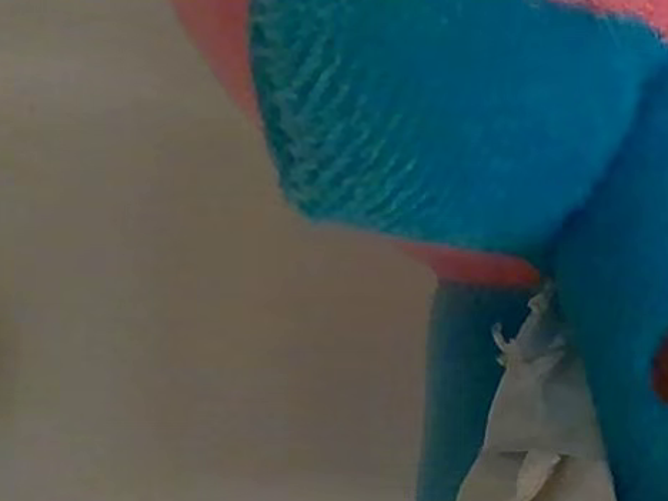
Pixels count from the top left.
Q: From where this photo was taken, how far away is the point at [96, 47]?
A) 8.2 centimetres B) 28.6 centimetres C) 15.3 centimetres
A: B)
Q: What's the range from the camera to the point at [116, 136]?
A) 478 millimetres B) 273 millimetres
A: B)
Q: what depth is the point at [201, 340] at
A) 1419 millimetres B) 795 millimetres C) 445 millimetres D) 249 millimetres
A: D)
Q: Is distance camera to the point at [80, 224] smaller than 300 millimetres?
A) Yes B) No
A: A)
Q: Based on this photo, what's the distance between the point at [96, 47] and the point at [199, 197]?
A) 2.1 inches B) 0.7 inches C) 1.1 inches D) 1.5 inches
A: A)
